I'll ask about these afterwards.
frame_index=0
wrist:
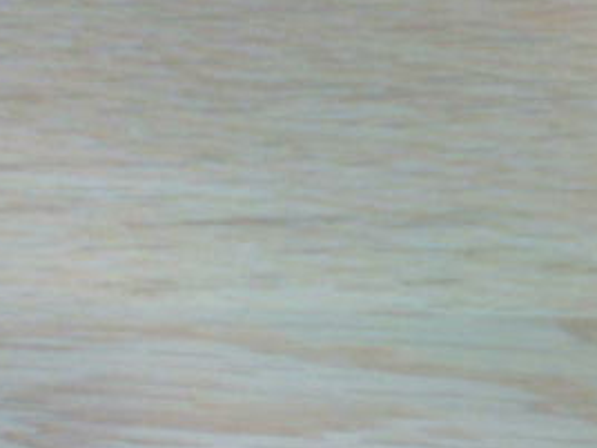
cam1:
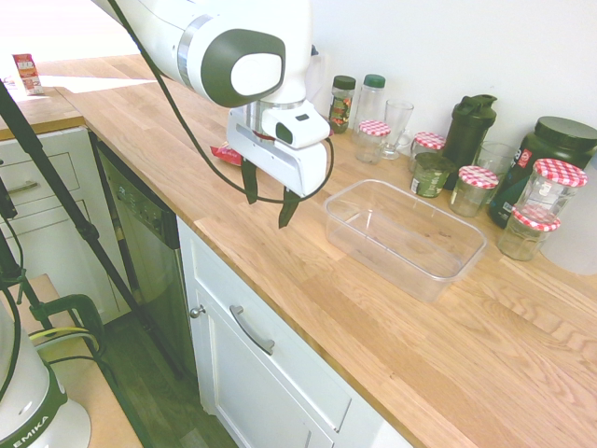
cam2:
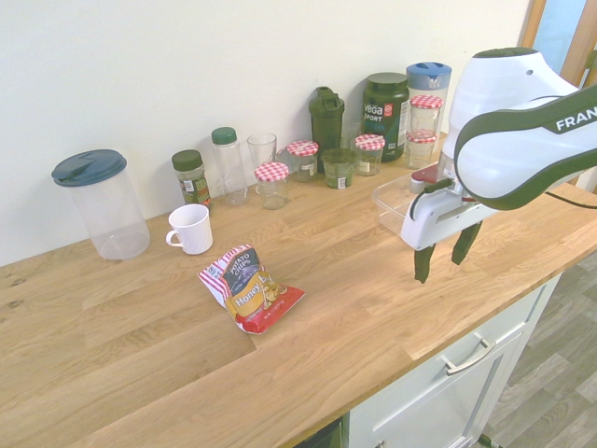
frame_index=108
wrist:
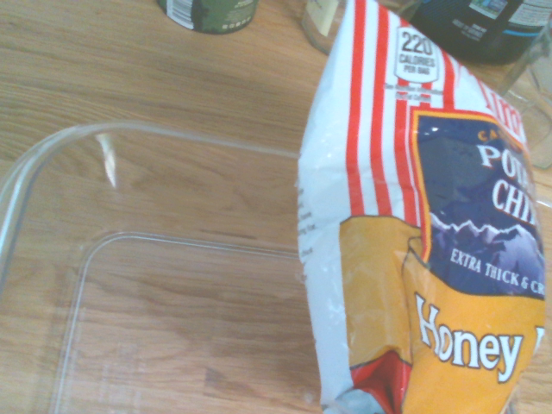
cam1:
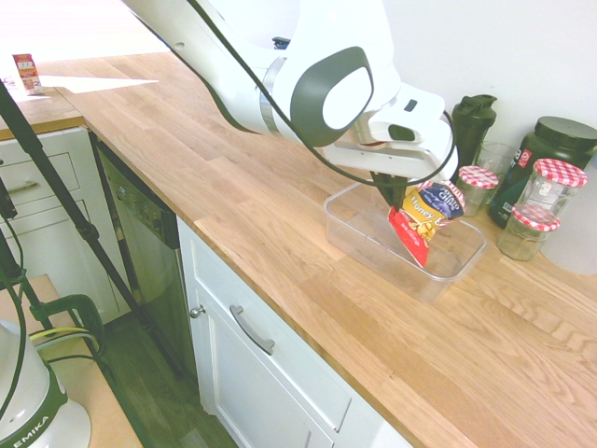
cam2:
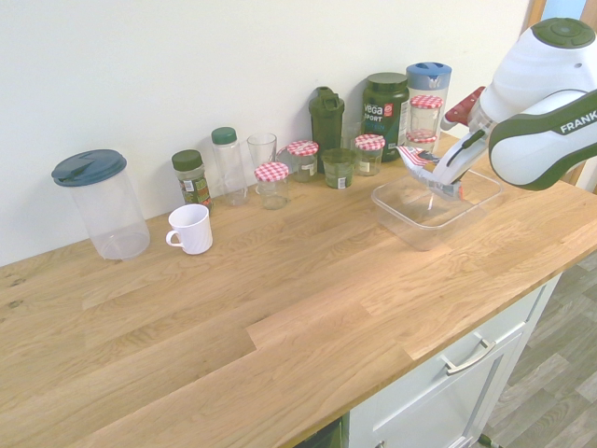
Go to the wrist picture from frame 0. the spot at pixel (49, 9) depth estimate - 22.5 cm.
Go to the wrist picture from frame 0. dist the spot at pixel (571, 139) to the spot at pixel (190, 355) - 6.9 cm.
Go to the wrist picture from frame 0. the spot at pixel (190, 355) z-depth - 21.6 cm.
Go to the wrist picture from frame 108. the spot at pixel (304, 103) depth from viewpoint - 37.2 cm.
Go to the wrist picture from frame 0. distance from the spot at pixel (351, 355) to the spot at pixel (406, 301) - 1.2 cm.
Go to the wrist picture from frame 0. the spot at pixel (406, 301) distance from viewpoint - 21.3 cm.
